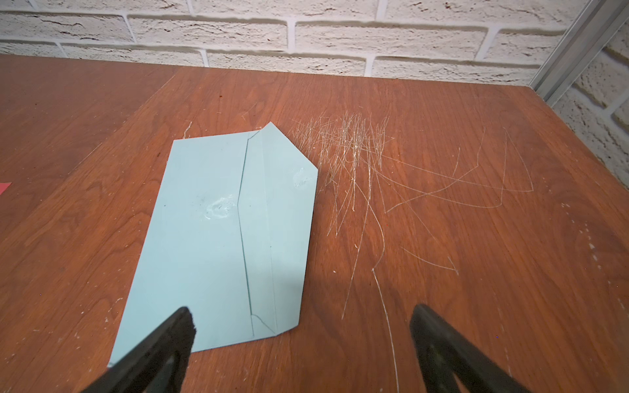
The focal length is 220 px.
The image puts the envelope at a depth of 18.3 centimeters.
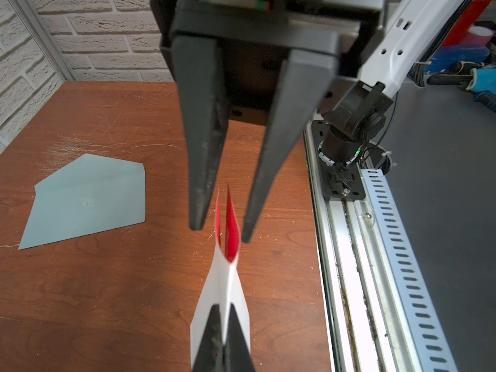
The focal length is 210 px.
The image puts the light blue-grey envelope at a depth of 41.3 centimeters.
